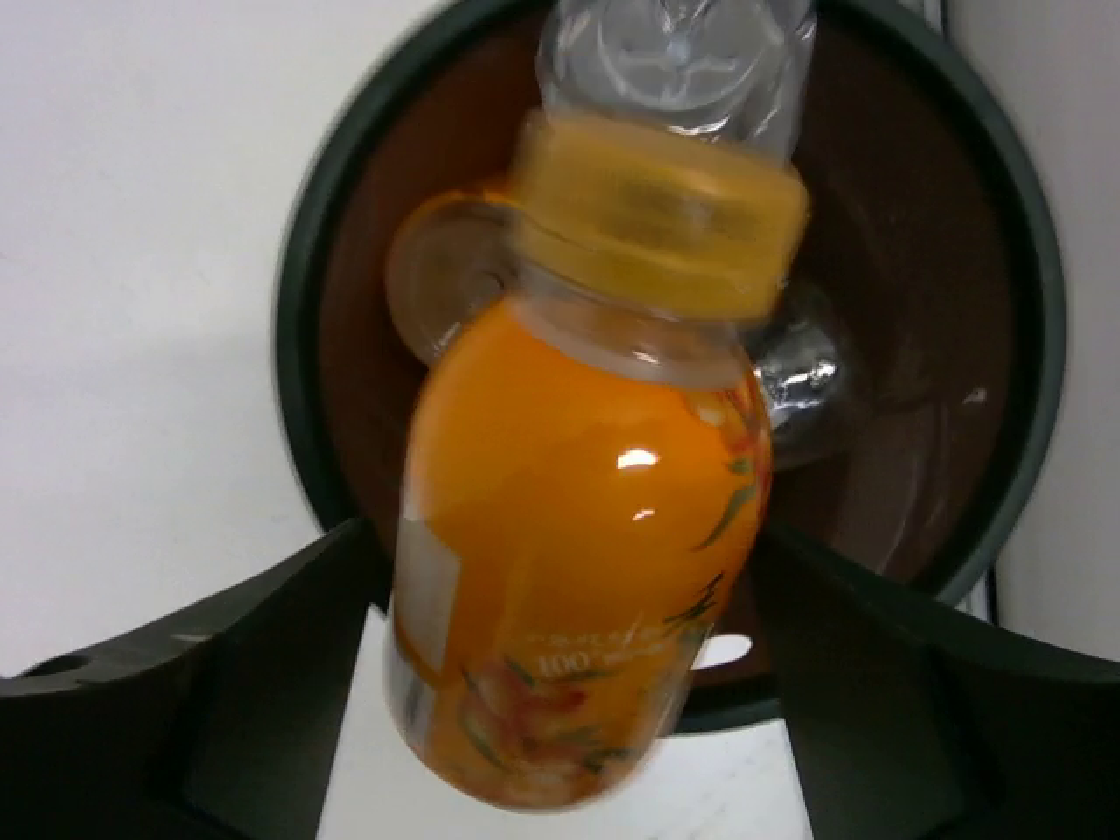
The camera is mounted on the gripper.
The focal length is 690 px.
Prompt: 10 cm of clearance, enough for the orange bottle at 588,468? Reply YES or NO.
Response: YES

